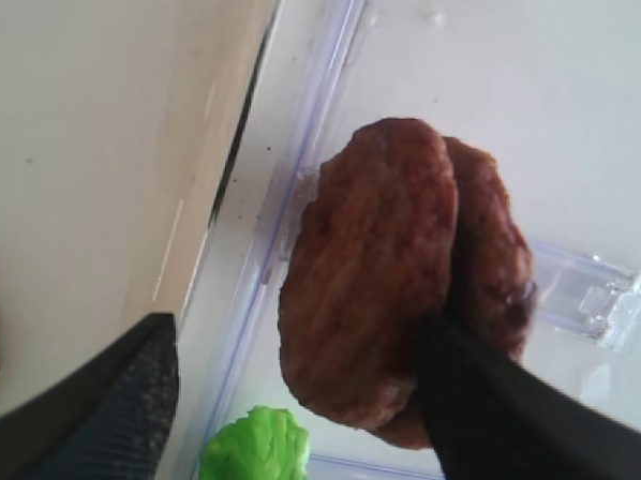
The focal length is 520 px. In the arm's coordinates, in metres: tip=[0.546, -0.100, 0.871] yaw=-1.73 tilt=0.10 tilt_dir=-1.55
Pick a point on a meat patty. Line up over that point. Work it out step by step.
Meat patty: at (370, 259)
Going straight down, the gripper lands at: (295, 328)
Error right in the picture: about 0.017 m
Error up in the picture: about 0.019 m
Picture right, in the arm's axes = (cos(yaw), sin(yaw)) = (cos(-1.73), sin(-1.73)) = (-0.159, -0.987)
Picture up, in the arm's axes = (-sin(yaw), cos(yaw)) = (0.987, -0.159)
Move = error right * picture right + error up * picture up = 0.017 * (-0.159, -0.987) + 0.019 * (0.987, -0.159) = (0.016, -0.020) m
New position = tip + move = (0.546, -0.100) + (0.016, -0.020) = (0.562, -0.120) m
Distance to move = sqrt(0.016^2 + (-0.020)^2) = 0.026 m
Already lined up (within 0.02 m)? 0.026 >= 0.02, so no
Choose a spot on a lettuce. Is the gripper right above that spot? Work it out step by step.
Lettuce: at (253, 463)
Going straight down, the gripper lands at: (295, 328)
Error right in the picture: about -0.012 m
Error up in the picture: about -0.098 m
Picture right, in the arm's axes = (cos(yaw), sin(yaw)) = (cos(-1.73), sin(-1.73)) = (-0.159, -0.987)
Picture up, in the arm's axes = (-sin(yaw), cos(yaw)) = (0.987, -0.159)
Move = error right * picture right + error up * picture up = -0.012 * (-0.159, -0.987) + (-0.098) * (0.987, -0.159) = (-0.095, 0.027) m
New position = tip + move = (0.546, -0.100) + (-0.095, 0.027) = (0.451, -0.073) m
Distance to move = sqrt((-0.095)^2 + 0.027^2) = 0.099 m
Lined up (within 0.02 m)? 0.099 >= 0.02, so no
